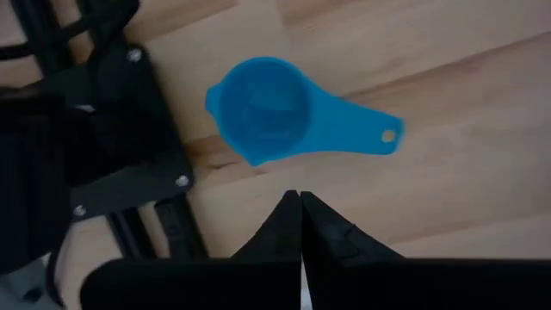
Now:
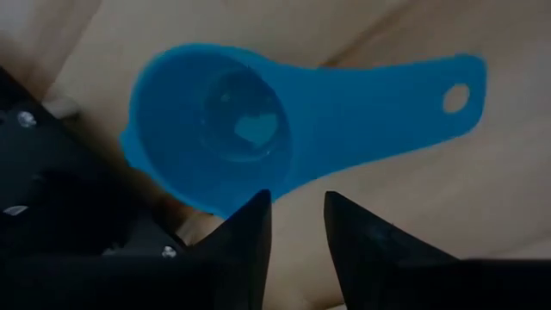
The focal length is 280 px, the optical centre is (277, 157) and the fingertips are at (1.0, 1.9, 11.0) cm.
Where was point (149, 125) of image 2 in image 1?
[229, 91]
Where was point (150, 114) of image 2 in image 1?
[233, 86]
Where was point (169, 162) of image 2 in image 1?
[231, 116]
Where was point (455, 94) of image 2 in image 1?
[388, 134]
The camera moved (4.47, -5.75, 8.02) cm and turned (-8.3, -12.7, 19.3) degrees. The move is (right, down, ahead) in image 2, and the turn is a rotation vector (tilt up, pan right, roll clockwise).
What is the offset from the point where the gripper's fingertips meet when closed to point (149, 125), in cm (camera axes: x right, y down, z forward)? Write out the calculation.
Match in image 1: (229, 91)
Lens distortion: small
With the camera's turn undone = (229, 91) rotated by (8.3, 12.7, -19.3) degrees = (263, 59)
Shift in x = 263 − 149 = 114 px
Pixels from centre = 263 − 277 = -14 px
Depth = (focal length × move right − pixels from centre × move ahead) / shift = (280 × 4.47 − (-14) × 8.02) / 114 = (1251.6 − (-112.28)) / 114 = 1363.88 / 114 = 12.0 cm
Right of the camera = (x − centre x) × depth / focal length = (149 − 277) × 12.0 / 280 = -5.5 cm
Down from the camera = (y − centre y) × depth / focal length = (125 − 157) × 12.0 / 280 = -1.4 cm
From the fingertips = (right, down, depth) − fingertips = (-5.5, -1.4, 12.0) − (1.0, 1.9, 11.0) = (-6.5, -3.3, 1.0) cm
If I closed now, would that point be between the fingertips? no
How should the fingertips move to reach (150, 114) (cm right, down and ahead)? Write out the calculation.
Match in image 1: (233, 86)
Lens distortion: small
With the camera's turn undone = (233, 86) rotated by (8.3, 12.7, -19.3) degrees = (265, 52)
Shift in x = 265 − 150 = 115 px
Pixels from centre = 265 − 277 = -12 px
Depth = (focal length × move right − pixels from centre × move ahead) / shift = (280 × 4.47 − (-12) × 8.02) / 115 = (1251.6 − (-96.24)) / 115 = 1347.84 / 115 = 11.7 cm
Right of the camera = (x − centre x) × depth / focal length = (150 − 277) × 11.7 / 280 = -5.3 cm
Down from the camera = (y − centre y) × depth / focal length = (114 − 157) × 11.7 / 280 = -1.8 cm
From the fingertips = (right, down, depth) − fingertips = (-5.3, -1.8, 11.7) − (1.0, 1.9, 11.0) = (-6.3, -3.7, 0.7) cm
If I closed now, would that point be between the fingertips? no
